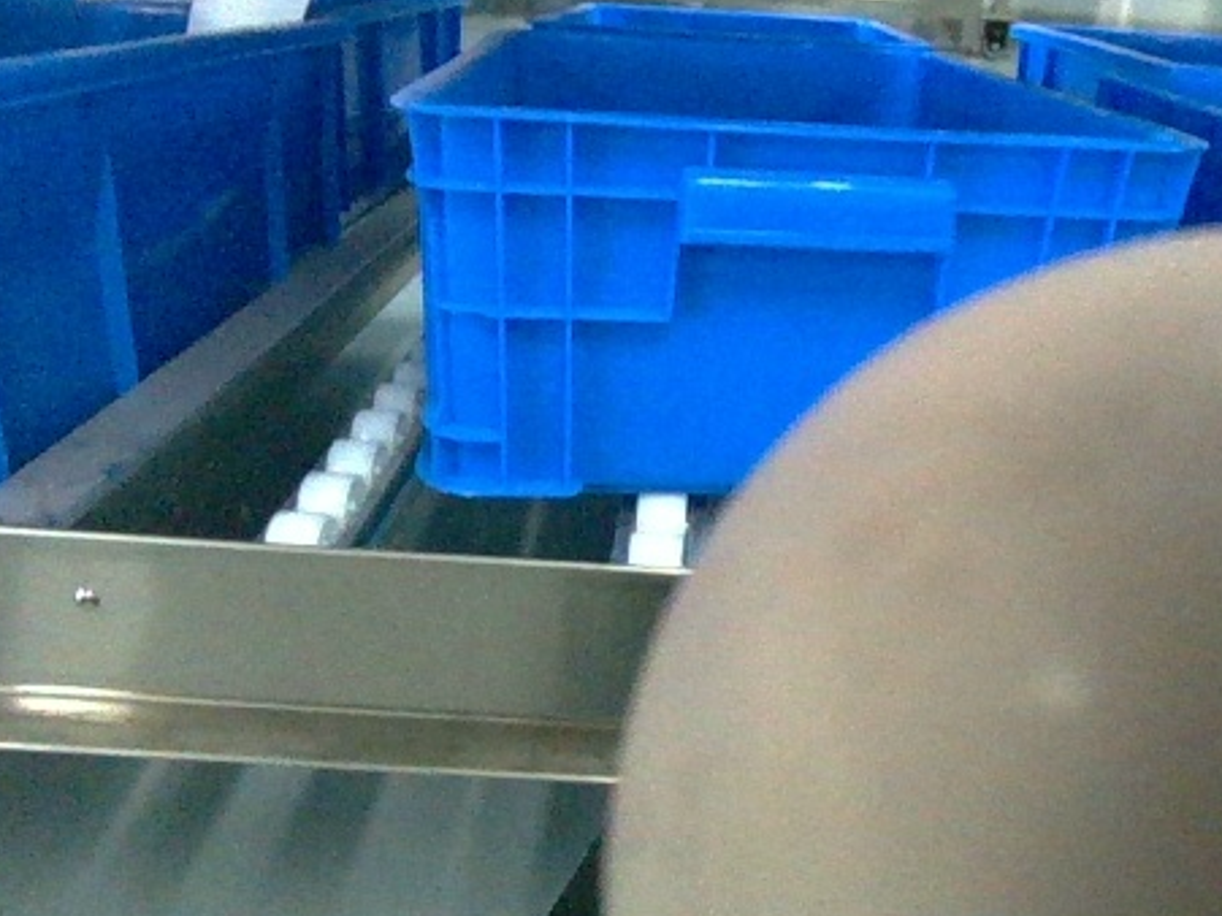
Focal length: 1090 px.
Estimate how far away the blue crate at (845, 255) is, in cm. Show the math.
True size ~ 26.7 cm
Edge pixels: (427, 264), (1085, 251)
Size in pixels = sqrt((1085 - 427)**2 + (264 - 251)**2) = 658 px
Depth = focal length * true size / size in pixels = 1090 * 26.7 / 658 = 44.2 cm
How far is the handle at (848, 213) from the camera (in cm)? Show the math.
True size ~ 10.4 cm
Edge pixels: (684, 206), (955, 218)
Size in pixels = sqrt((955 - 684)**2 + (218 - 206)**2) = 271 px
Depth = focal length * true size / size in pixels = 1090 * 10.4 / 271 = 41.8 cm
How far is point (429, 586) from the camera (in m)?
0.380
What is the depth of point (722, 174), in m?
0.396
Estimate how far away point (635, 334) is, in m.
0.431
